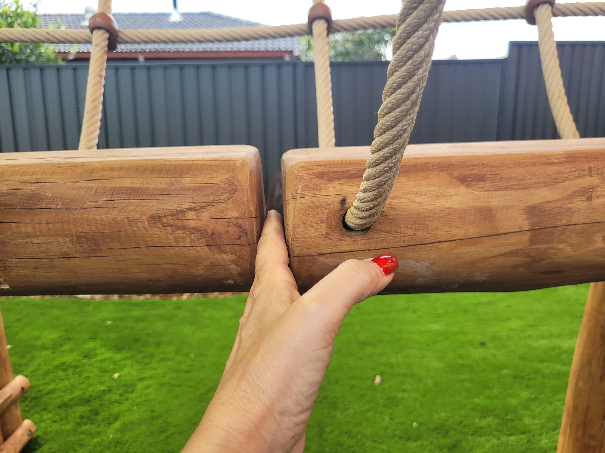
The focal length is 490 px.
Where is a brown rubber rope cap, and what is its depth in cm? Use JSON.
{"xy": [105, 25], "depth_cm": 53.2}
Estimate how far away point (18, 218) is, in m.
0.357
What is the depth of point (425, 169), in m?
0.352
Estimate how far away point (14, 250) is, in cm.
36.0
